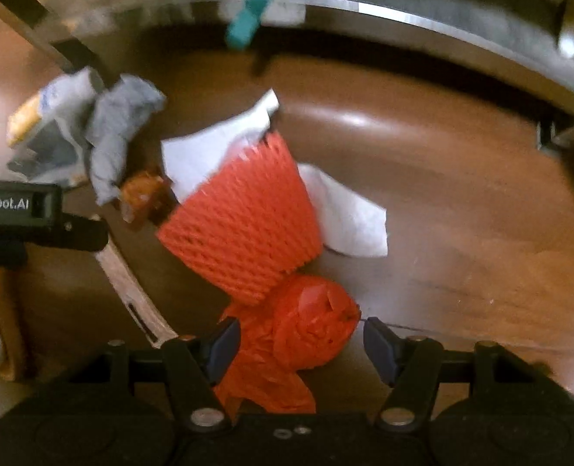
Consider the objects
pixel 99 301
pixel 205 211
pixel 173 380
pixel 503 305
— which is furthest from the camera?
pixel 99 301

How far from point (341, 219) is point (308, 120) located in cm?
9.4

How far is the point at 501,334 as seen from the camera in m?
0.238

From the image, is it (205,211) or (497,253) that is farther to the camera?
(497,253)

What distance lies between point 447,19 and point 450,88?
11.3 centimetres

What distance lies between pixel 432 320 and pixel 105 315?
0.985ft

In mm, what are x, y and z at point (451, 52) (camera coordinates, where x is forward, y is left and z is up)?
(178, -112, 128)

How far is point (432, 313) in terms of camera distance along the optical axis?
24.6 centimetres

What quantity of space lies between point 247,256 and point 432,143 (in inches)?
7.51

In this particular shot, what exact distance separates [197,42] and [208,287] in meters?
0.251

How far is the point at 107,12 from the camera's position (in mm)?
194

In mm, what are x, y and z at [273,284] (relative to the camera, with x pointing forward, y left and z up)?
(205, 9, -33)

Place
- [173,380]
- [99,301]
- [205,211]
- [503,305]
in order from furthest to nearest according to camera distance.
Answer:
[99,301]
[503,305]
[205,211]
[173,380]

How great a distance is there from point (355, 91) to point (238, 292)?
20.3 cm

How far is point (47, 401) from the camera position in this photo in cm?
4.9

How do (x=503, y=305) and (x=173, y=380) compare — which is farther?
(x=503, y=305)

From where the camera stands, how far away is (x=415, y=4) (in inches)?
6.43

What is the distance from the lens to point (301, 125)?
0.272 m

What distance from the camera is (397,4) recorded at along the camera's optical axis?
0.165m

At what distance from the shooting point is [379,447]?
0.047 meters

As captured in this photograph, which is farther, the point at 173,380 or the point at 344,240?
the point at 344,240

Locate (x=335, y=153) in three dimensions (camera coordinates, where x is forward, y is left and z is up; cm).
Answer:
(26.8, -4.0, 6.7)

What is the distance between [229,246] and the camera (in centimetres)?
19.7
